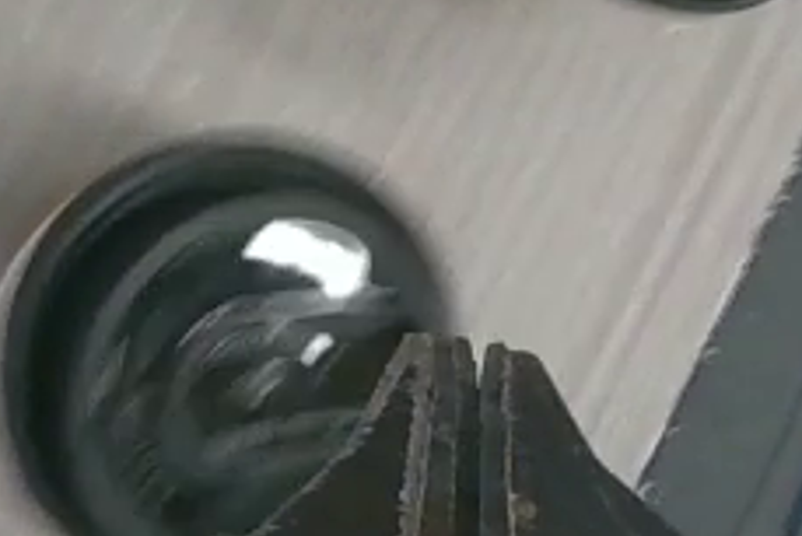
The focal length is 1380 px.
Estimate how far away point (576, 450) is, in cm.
10.9
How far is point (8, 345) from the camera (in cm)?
23.5
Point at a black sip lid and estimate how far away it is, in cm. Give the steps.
Position in the image: (211, 306)
Edges: (37, 493), (351, 178)
Size in the image = √((351 - 37)² + (493 - 178)²) = 445 px
Physical size ≈ 7.8 cm
Depth = focal length × physical size / size in the image = 1380 × 7.8 / 445 = 24.2 cm
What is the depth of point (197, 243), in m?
0.24
